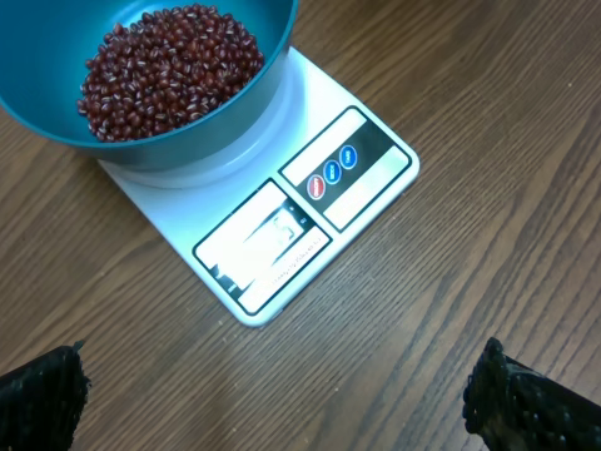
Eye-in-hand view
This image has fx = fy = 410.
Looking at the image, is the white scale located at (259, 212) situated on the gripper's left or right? left
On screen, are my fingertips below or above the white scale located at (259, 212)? below
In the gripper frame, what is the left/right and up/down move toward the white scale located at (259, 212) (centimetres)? left: 1.5 centimetres and down: 3.1 centimetres
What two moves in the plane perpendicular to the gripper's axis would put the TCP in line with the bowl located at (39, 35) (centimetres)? left: 14.5 centimetres and up: 6.9 centimetres
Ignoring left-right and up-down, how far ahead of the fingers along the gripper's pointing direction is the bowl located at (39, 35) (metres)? 0.192 metres
